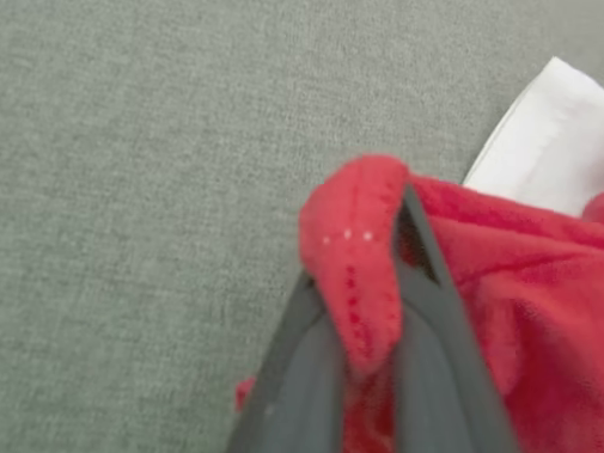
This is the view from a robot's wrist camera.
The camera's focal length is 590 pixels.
nearest to cam (the point at 377,253|the point at 211,167) ... the point at 377,253
measured depth of the point at 385,270 ... 3.0 inches
depth at the point at 25,288 ... 5.1 inches
the point at 25,288 → the point at 481,34 length ... 7.4 inches
shallower of the point at 481,34 and the point at 114,433 ... the point at 114,433
